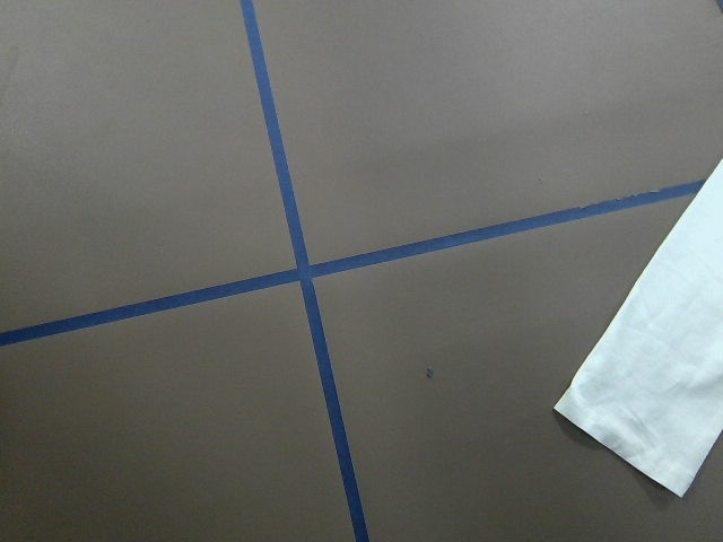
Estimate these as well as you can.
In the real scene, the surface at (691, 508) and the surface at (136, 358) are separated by 0.45m, point to point.
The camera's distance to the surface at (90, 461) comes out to 0.40m.
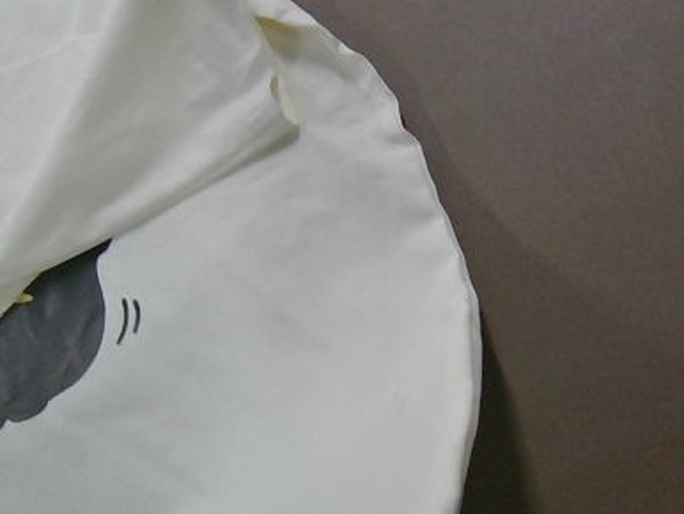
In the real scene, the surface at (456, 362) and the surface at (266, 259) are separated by 0.10m, point to point.
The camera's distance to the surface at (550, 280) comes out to 0.31m.
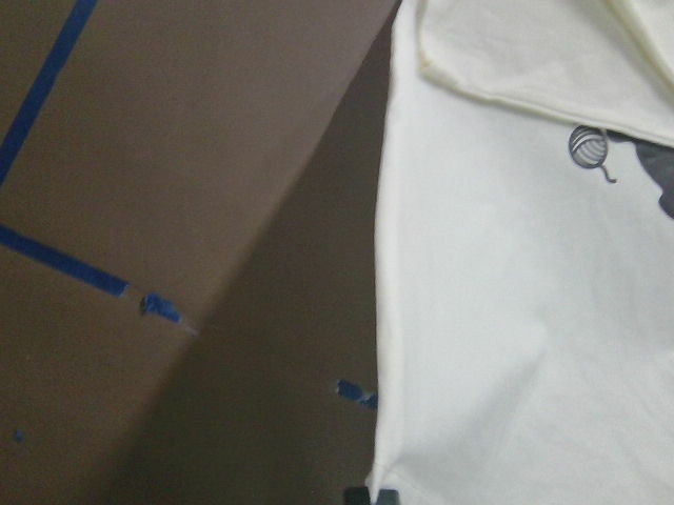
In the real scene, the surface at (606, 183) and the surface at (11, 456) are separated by 0.42m, point to point.
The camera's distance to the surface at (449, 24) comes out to 0.32m.
